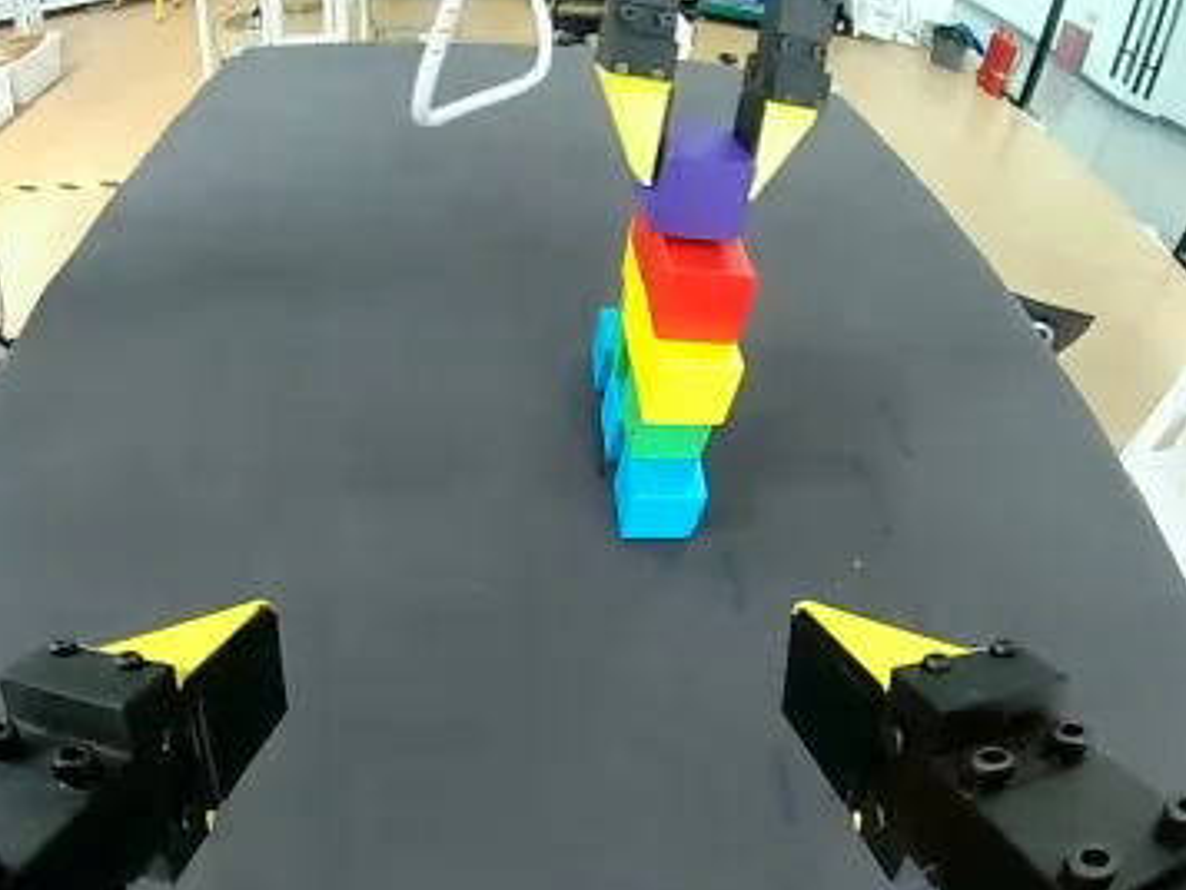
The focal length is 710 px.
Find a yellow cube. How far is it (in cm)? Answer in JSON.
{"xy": [682, 376], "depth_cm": 23.8}
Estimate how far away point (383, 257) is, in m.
0.41
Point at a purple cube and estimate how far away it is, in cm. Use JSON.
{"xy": [695, 200], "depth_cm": 22.2}
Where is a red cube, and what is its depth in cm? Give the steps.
Location: (695, 283)
Edges: (694, 240), (694, 340)
Size in the image = 340 − 240 = 100 px
Real size ≈ 3.4 cm
Depth = focal length × real size ÷ size in the image = 710 × 3.4 ÷ 100 = 24.1 cm
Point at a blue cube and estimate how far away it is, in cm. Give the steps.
Location: (659, 493)
Edges: (616, 498), (705, 498)
Size in the image = 705 − 616 = 89 px
Real size ≈ 3.5 cm
Depth = focal length × real size ÷ size in the image = 710 × 3.5 ÷ 89 = 27.9 cm
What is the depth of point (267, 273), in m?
0.38
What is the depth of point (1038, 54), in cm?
347.0
